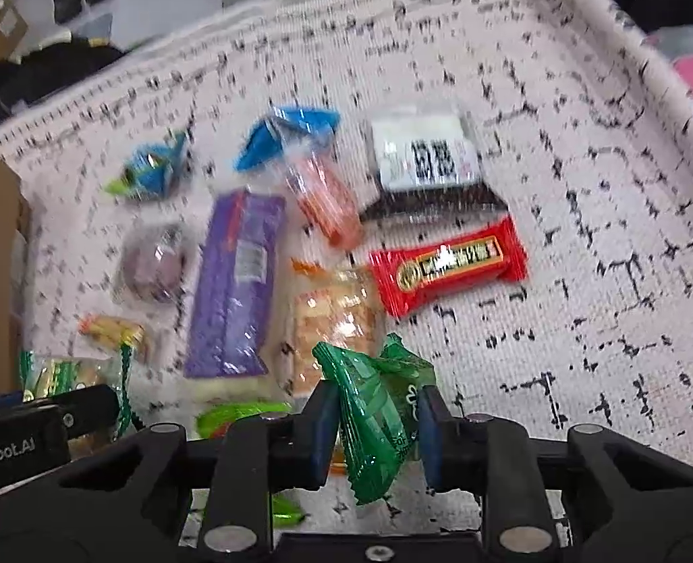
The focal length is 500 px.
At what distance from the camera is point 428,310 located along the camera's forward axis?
0.236 meters

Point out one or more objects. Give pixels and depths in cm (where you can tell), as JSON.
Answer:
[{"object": "red bar", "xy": [447, 264], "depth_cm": 22.5}, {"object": "crumpled green packet", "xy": [376, 402]}, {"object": "black-and-white pack", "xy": [426, 163], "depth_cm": 23.6}]

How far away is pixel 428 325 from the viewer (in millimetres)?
233

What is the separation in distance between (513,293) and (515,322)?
0.015 m

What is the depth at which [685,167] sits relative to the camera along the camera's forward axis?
216 mm

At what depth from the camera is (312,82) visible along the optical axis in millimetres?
321

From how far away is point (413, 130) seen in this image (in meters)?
0.259

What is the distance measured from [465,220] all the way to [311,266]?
0.082 meters

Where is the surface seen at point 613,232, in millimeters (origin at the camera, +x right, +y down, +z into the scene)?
(131, -24, 223)

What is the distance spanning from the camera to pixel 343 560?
0.180 ft

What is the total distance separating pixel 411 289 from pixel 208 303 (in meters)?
0.100

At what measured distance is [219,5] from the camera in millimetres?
1270

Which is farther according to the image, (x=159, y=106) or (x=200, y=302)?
(x=159, y=106)

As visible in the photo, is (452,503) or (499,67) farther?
(499,67)

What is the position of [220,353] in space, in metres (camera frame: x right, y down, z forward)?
(-0.059, 0.034, 0.231)

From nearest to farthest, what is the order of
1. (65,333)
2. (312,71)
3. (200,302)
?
(200,302), (65,333), (312,71)

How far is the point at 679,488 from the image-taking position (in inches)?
2.28

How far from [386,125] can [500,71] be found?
9.3 cm
